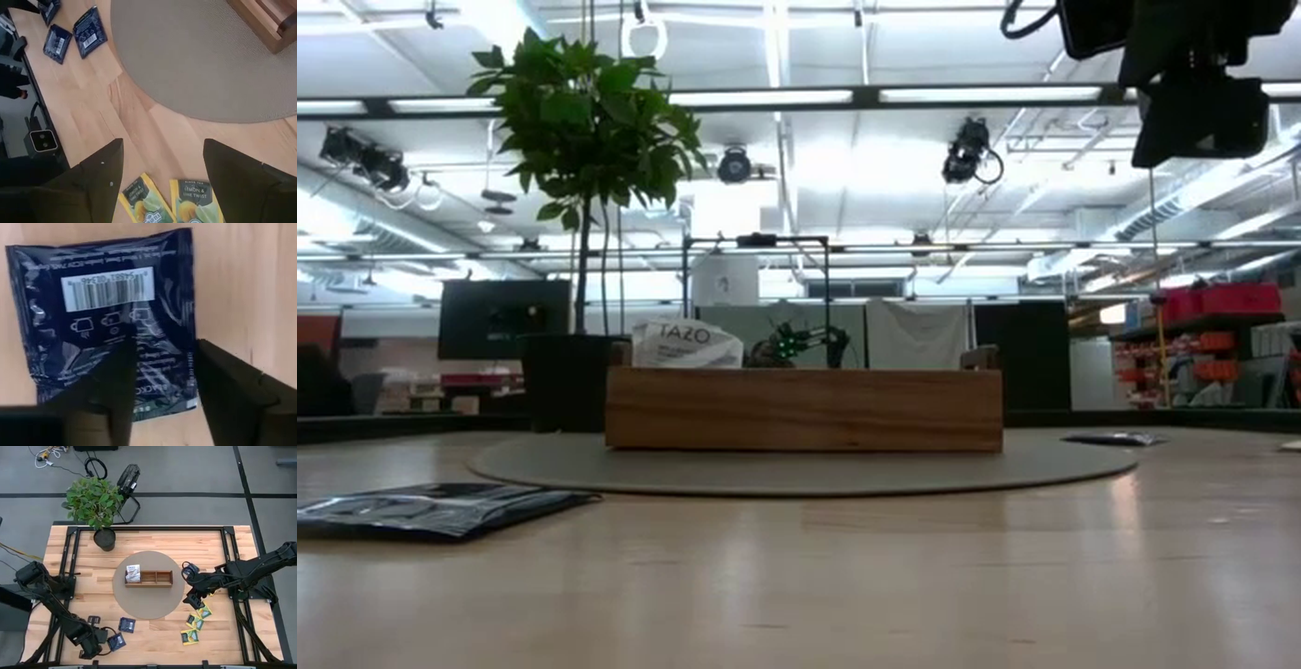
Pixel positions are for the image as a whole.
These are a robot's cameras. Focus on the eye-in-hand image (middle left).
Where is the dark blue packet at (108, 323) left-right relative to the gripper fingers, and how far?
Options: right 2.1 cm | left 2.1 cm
left 2.1 cm
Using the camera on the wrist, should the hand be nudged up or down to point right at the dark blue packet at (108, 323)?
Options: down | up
up
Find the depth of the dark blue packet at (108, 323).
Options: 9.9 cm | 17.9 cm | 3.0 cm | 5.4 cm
9.9 cm
